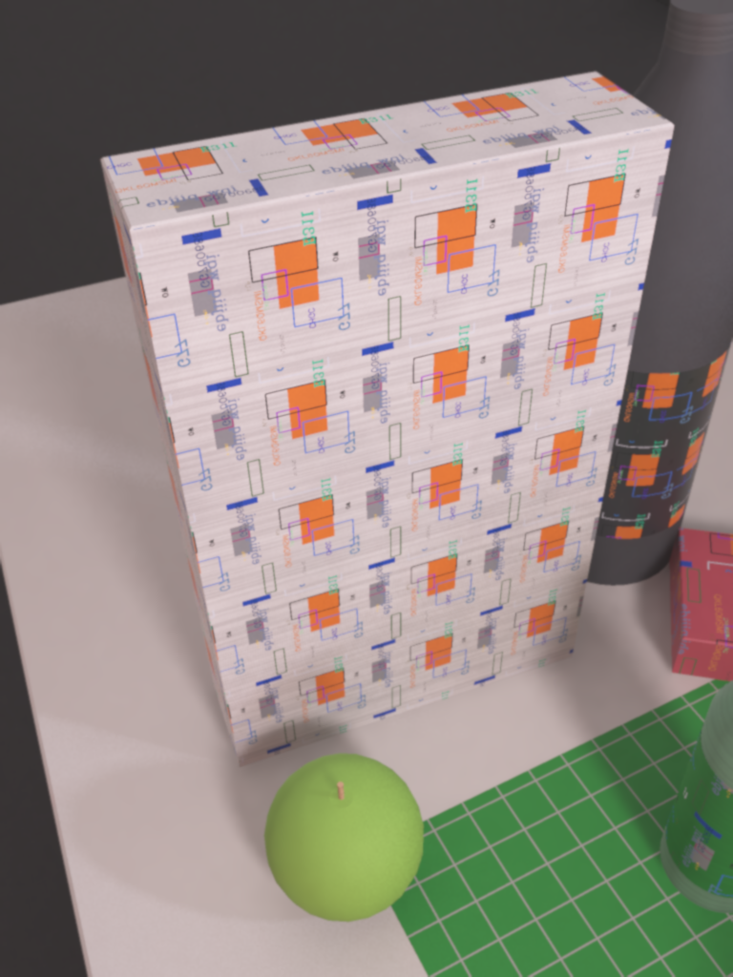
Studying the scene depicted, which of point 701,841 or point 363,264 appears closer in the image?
point 363,264

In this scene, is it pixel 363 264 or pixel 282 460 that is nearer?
pixel 363 264

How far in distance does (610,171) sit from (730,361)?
0.44 m

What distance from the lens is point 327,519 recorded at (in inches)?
16.15

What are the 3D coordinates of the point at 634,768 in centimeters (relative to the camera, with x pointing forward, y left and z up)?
(49.9, -13.4, -14.1)

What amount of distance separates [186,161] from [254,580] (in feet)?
0.56

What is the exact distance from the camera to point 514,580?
48.5cm

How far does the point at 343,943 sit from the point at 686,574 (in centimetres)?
26.8

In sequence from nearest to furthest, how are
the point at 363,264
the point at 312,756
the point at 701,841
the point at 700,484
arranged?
the point at 363,264 → the point at 701,841 → the point at 312,756 → the point at 700,484

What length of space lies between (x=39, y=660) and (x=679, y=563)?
364 mm

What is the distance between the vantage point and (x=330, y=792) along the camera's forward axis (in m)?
0.42

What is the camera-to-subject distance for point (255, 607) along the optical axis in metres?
0.43

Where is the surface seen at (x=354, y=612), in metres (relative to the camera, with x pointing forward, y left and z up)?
(0.456, 0.005, -0.057)

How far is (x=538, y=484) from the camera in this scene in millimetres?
444

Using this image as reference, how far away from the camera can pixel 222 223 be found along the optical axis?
30.8 cm

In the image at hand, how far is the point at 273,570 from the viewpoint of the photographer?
418 mm

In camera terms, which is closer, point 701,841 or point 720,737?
point 720,737

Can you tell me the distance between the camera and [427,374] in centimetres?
37.8

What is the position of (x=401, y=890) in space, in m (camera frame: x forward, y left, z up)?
(0.424, -0.015, -0.172)

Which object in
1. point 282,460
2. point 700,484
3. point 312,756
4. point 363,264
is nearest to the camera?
point 363,264

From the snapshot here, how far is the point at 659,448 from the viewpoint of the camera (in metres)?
0.52

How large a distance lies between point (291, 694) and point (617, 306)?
23.5cm

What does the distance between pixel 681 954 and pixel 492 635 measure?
165 millimetres
